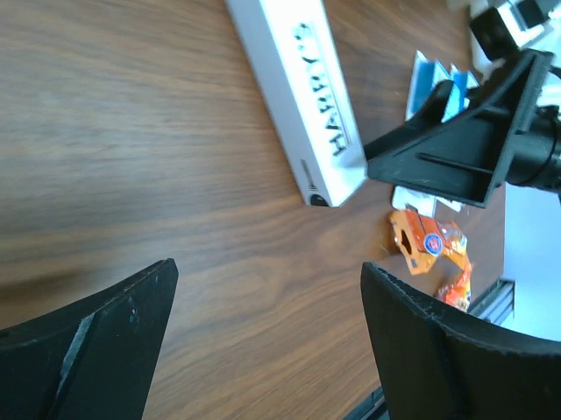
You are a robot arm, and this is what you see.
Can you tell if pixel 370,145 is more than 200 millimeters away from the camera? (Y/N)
Y.
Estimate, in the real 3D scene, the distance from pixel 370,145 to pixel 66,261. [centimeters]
~25.9 centimeters.
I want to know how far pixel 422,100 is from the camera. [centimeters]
~40.8 centimeters.
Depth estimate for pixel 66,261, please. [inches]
~6.7 inches.
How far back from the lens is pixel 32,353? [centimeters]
~6.3 centimeters.
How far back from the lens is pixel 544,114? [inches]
~10.2 inches.
